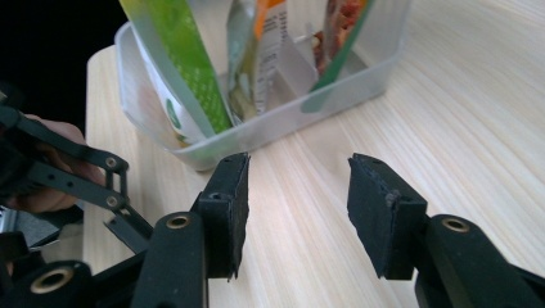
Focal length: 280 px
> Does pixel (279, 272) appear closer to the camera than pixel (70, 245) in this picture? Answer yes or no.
yes
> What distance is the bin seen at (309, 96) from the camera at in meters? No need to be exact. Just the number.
0.23
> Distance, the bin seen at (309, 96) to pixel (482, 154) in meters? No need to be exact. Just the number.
0.15
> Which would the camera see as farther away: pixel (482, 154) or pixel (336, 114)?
pixel (336, 114)
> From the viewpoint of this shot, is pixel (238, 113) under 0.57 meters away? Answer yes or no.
yes
